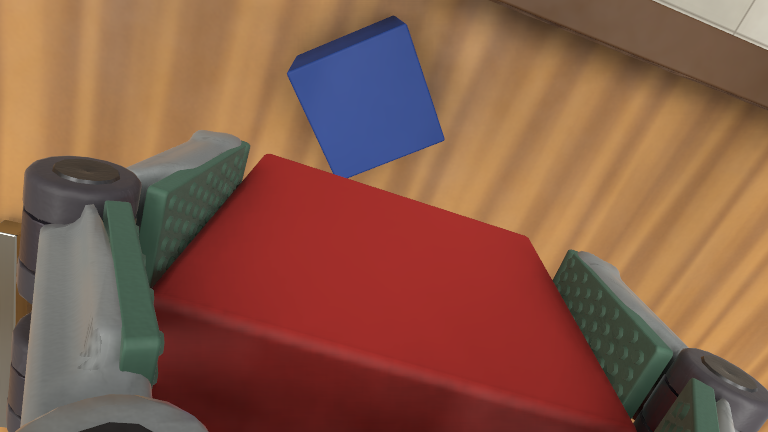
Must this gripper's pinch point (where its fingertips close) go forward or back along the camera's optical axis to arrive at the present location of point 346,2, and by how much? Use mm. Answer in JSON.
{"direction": "forward", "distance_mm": 259}

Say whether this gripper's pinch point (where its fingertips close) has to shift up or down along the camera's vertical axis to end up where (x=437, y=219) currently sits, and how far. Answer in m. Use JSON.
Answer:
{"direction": "up", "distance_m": 0.019}

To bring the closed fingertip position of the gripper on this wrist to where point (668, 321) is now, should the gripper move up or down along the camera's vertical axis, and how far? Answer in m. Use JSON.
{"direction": "down", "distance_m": 0.107}

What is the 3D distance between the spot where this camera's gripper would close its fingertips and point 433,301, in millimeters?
28

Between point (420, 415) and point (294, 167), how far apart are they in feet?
0.275

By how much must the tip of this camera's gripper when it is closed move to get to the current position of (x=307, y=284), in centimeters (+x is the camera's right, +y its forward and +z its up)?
(-1.5, -3.6, 0.7)

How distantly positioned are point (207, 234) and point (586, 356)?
0.275 feet

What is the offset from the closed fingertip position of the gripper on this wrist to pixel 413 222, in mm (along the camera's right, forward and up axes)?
(8, 8, 18)

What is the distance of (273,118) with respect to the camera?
424mm

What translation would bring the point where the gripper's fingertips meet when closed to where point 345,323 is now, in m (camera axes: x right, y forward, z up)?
(-0.007, -0.042, 0.001)

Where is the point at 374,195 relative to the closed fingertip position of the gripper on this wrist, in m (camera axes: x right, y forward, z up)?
(-0.003, 0.016, 0.026)

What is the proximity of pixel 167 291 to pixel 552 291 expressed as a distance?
93 mm

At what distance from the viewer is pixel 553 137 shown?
454 mm

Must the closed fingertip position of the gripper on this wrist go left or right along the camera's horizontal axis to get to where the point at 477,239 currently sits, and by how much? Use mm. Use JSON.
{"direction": "right", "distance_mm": 27}

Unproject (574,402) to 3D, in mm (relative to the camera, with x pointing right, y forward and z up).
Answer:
(35, 87, -34)

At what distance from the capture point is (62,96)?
40.1cm

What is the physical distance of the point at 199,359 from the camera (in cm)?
8.0

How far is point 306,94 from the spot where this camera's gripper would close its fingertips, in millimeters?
243

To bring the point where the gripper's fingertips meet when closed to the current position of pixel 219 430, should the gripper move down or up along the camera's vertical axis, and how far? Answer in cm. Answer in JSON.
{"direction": "down", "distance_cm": 1.9}

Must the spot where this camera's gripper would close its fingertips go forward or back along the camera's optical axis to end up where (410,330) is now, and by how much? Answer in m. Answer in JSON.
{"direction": "back", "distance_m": 0.038}
